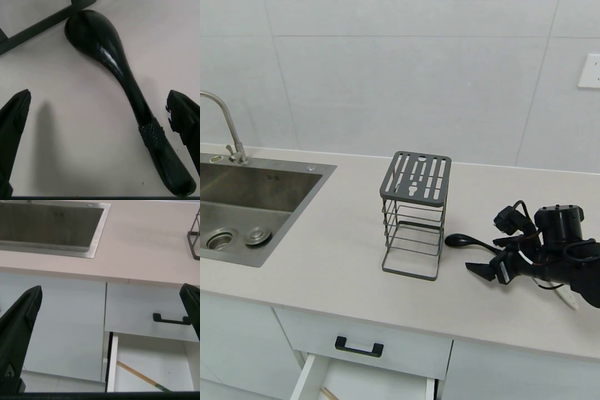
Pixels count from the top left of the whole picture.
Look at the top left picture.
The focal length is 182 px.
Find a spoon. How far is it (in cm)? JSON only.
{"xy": [100, 41], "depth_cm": 14.0}
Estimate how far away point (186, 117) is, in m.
0.098
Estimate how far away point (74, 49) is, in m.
0.166
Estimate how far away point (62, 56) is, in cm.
16.3
